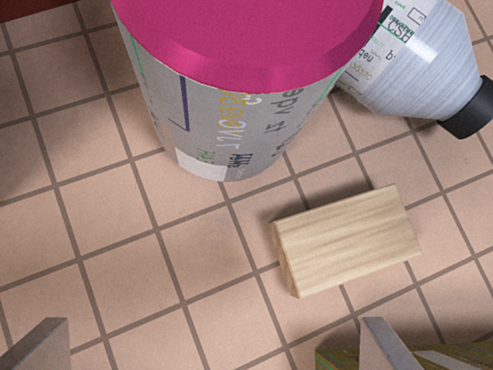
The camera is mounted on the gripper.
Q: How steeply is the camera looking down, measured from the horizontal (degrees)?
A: 76
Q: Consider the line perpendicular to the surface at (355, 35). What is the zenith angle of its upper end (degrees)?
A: 44
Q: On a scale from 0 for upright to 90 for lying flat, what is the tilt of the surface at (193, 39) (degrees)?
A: 90
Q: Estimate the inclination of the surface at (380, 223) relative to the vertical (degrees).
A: 90
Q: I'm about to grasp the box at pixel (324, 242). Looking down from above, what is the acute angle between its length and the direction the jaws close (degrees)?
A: 18
